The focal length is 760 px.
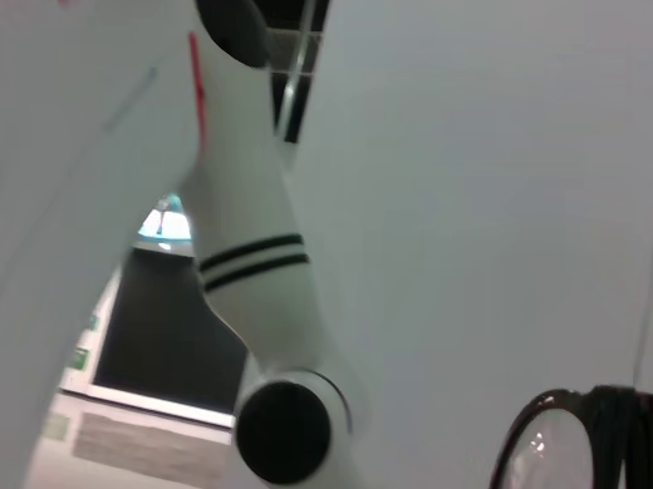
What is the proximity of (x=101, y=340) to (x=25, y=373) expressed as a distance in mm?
5775

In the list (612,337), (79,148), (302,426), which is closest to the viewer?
(79,148)

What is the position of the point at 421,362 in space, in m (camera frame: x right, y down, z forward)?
(0.091, 0.114, 0.730)

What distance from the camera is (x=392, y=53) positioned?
780mm

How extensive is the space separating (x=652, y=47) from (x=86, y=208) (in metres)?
0.59

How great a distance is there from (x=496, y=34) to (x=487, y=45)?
13 millimetres

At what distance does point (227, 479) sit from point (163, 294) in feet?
16.63

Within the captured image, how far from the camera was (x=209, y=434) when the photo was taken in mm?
5308

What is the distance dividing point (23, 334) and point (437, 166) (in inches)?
20.95

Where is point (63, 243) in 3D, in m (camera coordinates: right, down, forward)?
(-0.100, 0.000, 0.291)

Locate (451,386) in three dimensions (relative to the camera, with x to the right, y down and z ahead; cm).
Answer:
(11.8, 13.5, 72.0)

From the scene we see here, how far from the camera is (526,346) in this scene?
0.71 m

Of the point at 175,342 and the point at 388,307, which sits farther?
the point at 175,342

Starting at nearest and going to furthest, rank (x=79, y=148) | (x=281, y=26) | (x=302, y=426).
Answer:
(x=79, y=148) < (x=302, y=426) < (x=281, y=26)

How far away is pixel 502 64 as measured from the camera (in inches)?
29.39

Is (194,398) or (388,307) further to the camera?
(194,398)

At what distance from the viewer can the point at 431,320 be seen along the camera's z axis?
733 millimetres

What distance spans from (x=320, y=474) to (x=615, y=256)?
0.41 m

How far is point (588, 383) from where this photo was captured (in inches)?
27.24

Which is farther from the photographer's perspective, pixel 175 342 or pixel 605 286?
pixel 175 342

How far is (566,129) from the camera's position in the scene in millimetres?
722

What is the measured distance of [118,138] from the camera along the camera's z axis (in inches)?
12.29

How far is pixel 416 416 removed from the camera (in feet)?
2.38
